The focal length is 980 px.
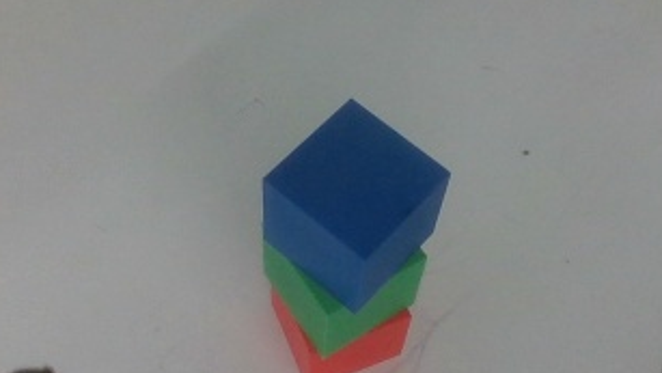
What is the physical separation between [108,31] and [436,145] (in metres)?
0.216

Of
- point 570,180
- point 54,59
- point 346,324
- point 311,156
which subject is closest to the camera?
point 311,156

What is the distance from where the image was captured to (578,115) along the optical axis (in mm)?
570

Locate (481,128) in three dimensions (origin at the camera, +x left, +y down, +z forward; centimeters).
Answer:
(-8.8, -3.4, 56.7)

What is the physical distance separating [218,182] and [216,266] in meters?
0.054

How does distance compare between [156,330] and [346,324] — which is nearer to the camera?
[346,324]

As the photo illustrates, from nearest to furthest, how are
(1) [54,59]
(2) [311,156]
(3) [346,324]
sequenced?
(2) [311,156]
(3) [346,324]
(1) [54,59]

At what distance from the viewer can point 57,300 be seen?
0.514 m

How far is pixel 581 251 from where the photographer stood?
52.4 cm

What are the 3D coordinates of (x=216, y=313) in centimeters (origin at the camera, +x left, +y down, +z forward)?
(5.9, 6.6, 50.8)

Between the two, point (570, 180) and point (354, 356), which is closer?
point (354, 356)

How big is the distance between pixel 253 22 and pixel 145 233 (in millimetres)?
160

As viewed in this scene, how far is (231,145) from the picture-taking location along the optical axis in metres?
0.567

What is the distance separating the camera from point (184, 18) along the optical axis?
61.5 cm

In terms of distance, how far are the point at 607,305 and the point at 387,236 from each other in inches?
7.97

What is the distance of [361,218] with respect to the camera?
35.5 cm

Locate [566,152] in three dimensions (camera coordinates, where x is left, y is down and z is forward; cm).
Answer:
(-13.4, -2.0, 55.6)

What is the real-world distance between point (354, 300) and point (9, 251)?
0.767 ft

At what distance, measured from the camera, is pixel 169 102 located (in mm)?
583

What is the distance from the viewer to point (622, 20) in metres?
0.607

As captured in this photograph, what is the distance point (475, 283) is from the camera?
51.5 cm

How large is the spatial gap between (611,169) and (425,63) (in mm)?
127

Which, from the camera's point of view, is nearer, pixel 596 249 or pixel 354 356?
pixel 354 356
